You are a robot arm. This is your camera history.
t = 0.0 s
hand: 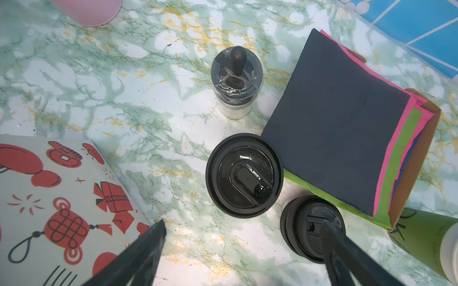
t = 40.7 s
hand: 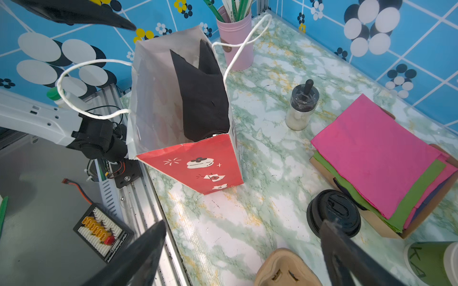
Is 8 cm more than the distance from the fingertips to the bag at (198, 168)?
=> No
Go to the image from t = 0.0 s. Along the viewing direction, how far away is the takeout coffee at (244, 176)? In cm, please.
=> 16.8 cm
